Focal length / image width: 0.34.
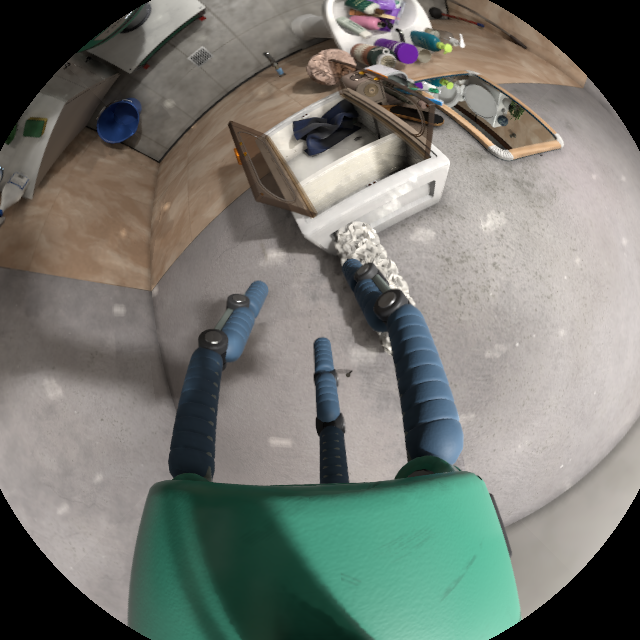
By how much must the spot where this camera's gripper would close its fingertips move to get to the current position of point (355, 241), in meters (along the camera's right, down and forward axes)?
(0.065, -0.119, 0.169)

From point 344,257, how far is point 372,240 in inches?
2.29

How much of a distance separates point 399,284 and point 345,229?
5.31 inches

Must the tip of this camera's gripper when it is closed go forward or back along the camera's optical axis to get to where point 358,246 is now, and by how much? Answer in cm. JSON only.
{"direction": "forward", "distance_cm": 16.1}

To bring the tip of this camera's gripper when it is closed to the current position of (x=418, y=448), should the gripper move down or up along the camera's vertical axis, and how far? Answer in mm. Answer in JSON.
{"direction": "down", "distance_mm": 39}

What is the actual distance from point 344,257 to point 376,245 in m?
0.06

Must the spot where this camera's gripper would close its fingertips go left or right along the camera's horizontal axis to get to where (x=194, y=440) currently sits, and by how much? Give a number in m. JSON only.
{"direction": "left", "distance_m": 0.032}

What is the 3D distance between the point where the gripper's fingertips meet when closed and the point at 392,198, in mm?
277

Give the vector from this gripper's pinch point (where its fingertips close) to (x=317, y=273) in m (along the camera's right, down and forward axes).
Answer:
(0.001, -0.092, 0.297)

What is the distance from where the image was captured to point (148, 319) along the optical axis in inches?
28.06

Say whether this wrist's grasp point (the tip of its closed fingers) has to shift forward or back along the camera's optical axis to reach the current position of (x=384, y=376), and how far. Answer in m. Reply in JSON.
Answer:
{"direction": "forward", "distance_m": 0.230}

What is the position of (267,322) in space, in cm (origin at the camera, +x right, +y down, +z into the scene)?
(-12.4, 0.6, 50.5)

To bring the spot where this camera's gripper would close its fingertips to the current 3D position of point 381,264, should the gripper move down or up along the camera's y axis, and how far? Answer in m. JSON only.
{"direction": "up", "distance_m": 0.079}

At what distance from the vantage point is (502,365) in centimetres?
30.7

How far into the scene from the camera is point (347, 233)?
13.35 inches

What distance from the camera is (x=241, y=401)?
527 mm

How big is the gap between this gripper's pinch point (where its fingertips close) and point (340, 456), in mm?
106

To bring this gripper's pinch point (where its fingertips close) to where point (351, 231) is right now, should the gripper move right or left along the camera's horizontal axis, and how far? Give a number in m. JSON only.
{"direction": "right", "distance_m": 0.059}

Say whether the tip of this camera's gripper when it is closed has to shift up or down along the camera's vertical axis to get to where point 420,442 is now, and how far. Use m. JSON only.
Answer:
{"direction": "down", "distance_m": 0.037}

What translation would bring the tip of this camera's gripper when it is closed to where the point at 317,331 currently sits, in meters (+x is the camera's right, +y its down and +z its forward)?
(0.002, 0.032, 0.289)
